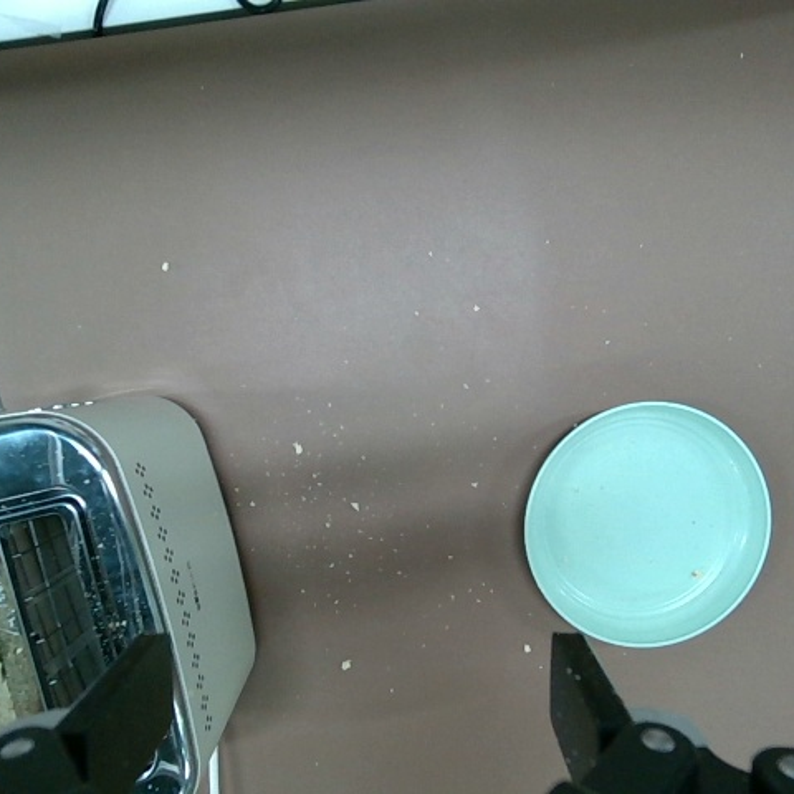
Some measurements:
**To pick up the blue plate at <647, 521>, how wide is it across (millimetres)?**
200 mm

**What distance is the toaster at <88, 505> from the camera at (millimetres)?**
334 mm

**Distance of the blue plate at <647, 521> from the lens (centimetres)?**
52.5 cm

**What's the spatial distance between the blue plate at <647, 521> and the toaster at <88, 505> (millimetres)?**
415 mm

